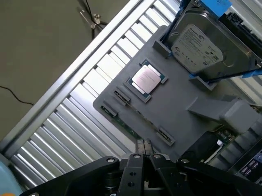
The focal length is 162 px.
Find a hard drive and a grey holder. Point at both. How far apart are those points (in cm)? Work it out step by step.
Hard drive: pixel (200, 45), depth ≈ 20.3 cm
Grey holder: pixel (180, 102), depth ≈ 30.7 cm
Difference in the image plane ≈ 7.5 cm
Depth difference = 30.7 - 20.3 = 10.4 cm
Distance = √(difference in the image plane² + depth difference²) = √(7.5² + 10.4²) = 12.8 cm
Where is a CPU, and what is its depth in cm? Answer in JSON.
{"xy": [145, 80], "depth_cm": 29.3}
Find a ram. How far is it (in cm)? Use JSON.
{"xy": [130, 130], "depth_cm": 30.1}
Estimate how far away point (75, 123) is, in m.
0.323
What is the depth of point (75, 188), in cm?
8.1
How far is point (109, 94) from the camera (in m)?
0.310
